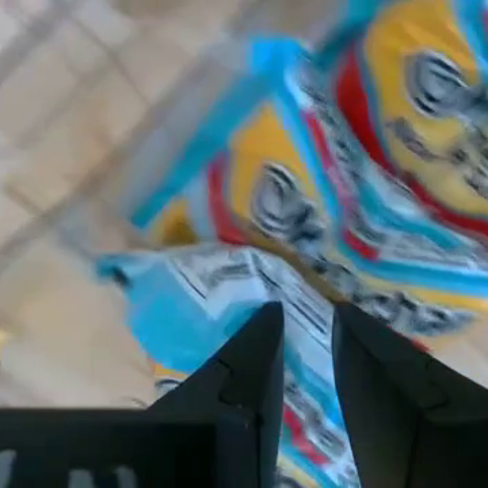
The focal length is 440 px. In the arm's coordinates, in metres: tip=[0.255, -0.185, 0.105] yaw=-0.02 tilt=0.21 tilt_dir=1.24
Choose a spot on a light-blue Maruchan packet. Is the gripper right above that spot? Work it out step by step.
Light-blue Maruchan packet: at (197, 289)
Spot straight below the gripper: (297, 300)
Error right in the image ≈ -0.029 m
Error up in the image ≈ 0.002 m
Image right, in the arm's axes = (cos(yaw), sin(yaw)) = (cos(-0.02), sin(-0.02)) = (1.000, -0.020)
Image up, in the arm's axes = (-sin(yaw), cos(yaw)) = (0.020, 1.000)
Move = error right × image right + error up × image up = -0.029 × (1.000, -0.020) + 0.002 × (0.020, 1.000) = (-0.029, 0.003) m
Target = tip + move = (0.255, -0.185) + (-0.029, 0.003) = (0.226, -0.182) m
Length of the move = √((-0.029)² + 0.003²) = 0.029 m
Lined up (within 0.02 m)? 0.029 ≥ 0.02, so no
